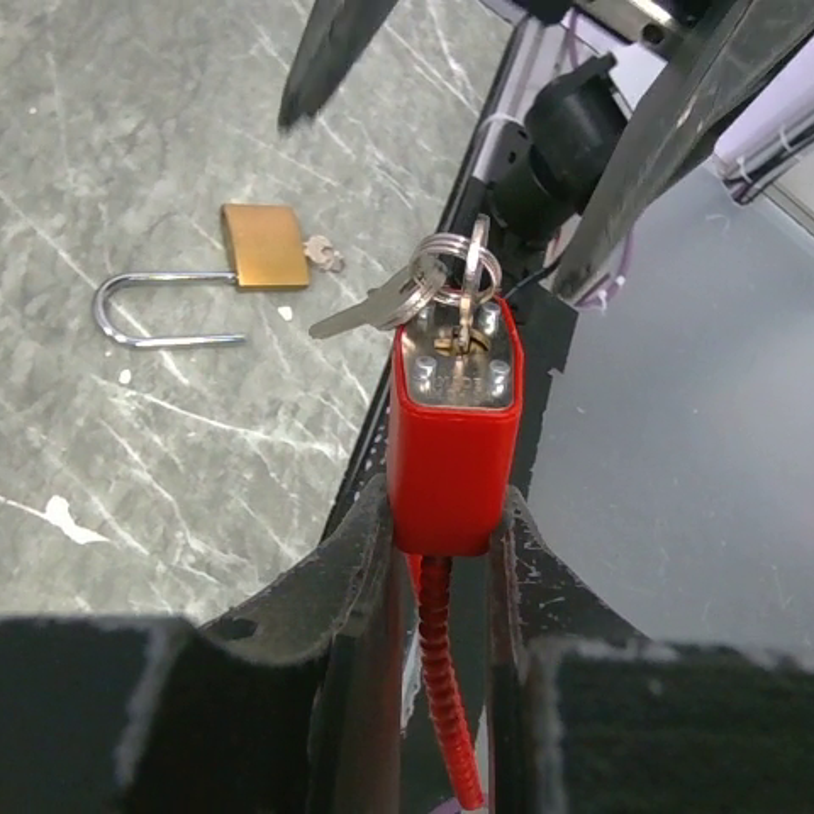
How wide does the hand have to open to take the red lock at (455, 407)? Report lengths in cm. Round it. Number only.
2

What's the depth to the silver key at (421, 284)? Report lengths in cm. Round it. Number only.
11

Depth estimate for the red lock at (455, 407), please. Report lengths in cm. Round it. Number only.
10

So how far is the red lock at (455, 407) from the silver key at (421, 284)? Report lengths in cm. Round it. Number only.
2

